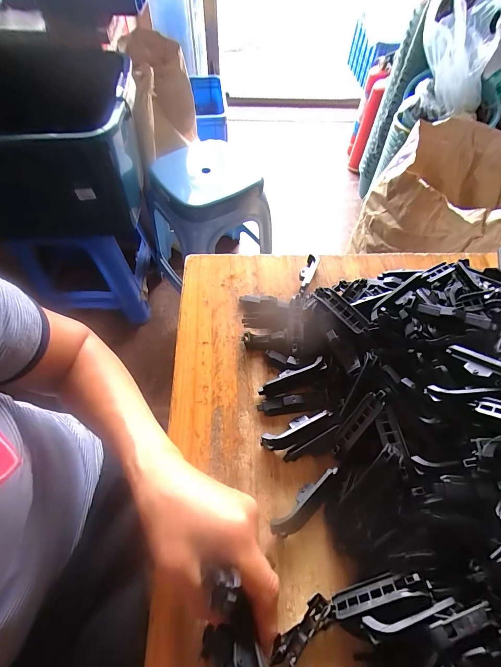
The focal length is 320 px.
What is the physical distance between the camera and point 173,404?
320 mm

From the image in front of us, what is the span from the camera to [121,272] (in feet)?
3.55

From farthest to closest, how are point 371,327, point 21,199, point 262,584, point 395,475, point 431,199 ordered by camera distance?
point 21,199, point 431,199, point 371,327, point 395,475, point 262,584

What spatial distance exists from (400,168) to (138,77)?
973 millimetres

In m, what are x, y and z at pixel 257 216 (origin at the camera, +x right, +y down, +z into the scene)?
(0.023, -0.376, 1.014)

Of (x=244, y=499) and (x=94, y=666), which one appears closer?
(x=244, y=499)

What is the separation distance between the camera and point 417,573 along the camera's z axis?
229 millimetres

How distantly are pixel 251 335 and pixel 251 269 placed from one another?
10.7cm

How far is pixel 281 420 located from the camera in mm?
316

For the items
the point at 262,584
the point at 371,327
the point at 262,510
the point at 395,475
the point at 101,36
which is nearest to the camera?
the point at 262,584

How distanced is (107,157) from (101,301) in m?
0.55

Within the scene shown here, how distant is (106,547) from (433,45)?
4.175 ft

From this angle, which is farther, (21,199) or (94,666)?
(21,199)

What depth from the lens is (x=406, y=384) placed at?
0.935 feet

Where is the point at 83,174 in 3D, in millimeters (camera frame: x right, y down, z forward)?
(-467, -445, 883)

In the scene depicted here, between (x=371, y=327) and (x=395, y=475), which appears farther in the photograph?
(x=371, y=327)

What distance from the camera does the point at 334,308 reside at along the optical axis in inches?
12.70

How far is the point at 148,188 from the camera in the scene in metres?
1.05

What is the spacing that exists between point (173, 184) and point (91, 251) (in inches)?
14.84

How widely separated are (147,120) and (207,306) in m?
1.02

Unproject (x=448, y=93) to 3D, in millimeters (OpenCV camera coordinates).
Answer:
(567, -688, 905)

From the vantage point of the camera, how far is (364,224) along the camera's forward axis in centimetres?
84.0

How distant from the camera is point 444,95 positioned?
916 millimetres
